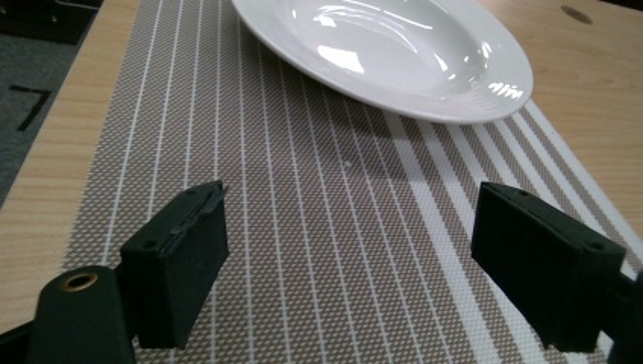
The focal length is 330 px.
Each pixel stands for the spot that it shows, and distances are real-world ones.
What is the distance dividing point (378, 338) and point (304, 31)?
20.3cm

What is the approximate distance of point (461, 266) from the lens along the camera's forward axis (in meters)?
0.157

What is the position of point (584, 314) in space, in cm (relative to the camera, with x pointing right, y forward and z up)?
(5.2, 6.4, -2.6)

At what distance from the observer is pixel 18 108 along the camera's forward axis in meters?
0.883

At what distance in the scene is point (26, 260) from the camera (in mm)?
113

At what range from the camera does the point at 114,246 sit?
0.122 meters

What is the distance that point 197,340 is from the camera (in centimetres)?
11.2

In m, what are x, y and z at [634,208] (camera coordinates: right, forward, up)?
(0.213, 0.223, -0.018)

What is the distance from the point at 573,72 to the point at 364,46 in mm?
242

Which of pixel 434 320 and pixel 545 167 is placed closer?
pixel 434 320

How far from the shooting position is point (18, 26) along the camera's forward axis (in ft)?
3.474

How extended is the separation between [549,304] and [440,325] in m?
0.077

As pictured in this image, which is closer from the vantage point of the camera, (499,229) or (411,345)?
(499,229)

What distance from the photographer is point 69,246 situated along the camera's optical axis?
0.119 meters

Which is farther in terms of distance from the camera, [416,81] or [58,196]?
[416,81]

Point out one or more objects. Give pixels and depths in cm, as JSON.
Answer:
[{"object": "grey striped placemat", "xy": [319, 228], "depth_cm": 15.0}]

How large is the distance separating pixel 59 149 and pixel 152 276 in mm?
117

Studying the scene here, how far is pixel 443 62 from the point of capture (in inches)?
9.95
